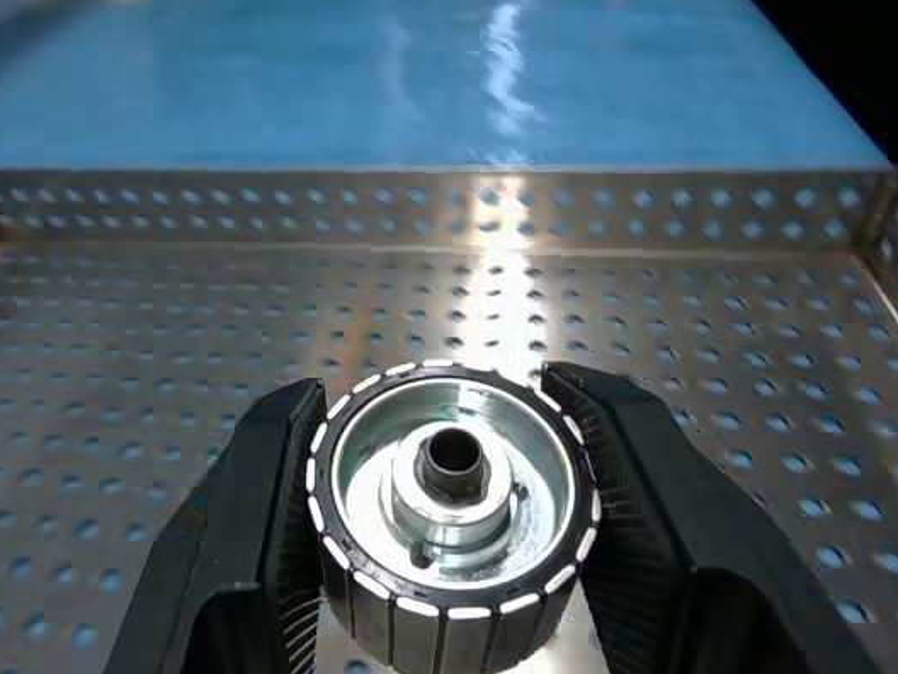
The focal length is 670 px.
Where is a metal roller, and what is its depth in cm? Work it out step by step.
Position in the image: (456, 508)
Edge pixels: (320, 546), (594, 490)
Size in pixels = √((594 - 320)² + (546 - 490)²) = 280 px
Actual size ≈ 3.3 cm
Distance from the camera = focal length · actual size / size in pixels = 670 · 3.3 / 280 = 7.9 cm
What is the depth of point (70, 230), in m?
0.315
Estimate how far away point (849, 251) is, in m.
0.268
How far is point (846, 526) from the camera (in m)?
0.189
